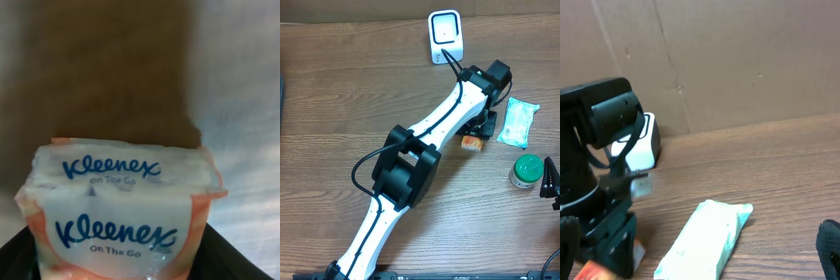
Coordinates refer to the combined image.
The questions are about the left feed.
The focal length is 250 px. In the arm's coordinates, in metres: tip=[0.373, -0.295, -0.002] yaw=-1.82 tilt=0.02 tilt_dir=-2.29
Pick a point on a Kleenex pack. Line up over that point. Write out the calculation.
Kleenex pack: at (120, 218)
Where the gripper would land: (111, 224)
Offset right in the image ~ 0.003 m
Offset up in the image ~ 0.026 m
Image right, in the arm's axes = (cos(yaw), sin(yaw)) = (cos(-1.82), sin(-1.82)) = (-0.247, -0.969)
Image up, in the arm's axes = (-sin(yaw), cos(yaw)) = (0.969, -0.247)
Move = offset right * image right + offset up * image up = 0.003 * (-0.247, -0.969) + 0.026 * (0.969, -0.247) = (0.024, -0.009) m
New position = tip + move = (0.373, -0.295) + (0.024, -0.009) = (0.397, -0.304) m
Length of the move = sqrt(0.024**2 + (-0.009)**2) = 0.026 m
Already lined up (within 0.02 m)? 0.026 >= 0.02, so no
